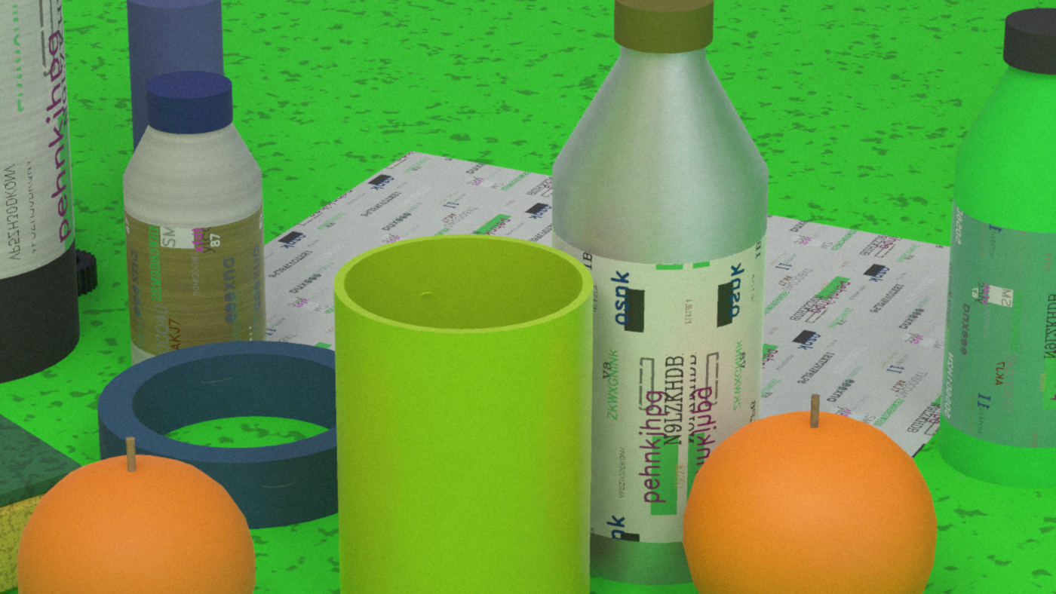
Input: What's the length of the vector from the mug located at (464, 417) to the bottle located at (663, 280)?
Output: 83 millimetres.
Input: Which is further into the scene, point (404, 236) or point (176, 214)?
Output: Point (404, 236).
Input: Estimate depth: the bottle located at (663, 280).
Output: 945 millimetres.
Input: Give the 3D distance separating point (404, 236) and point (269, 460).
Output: 260 millimetres.
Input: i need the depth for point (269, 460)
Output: 1012 millimetres.
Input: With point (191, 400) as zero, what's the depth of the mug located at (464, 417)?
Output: -187 millimetres.
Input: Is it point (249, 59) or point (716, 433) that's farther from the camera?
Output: Point (249, 59).
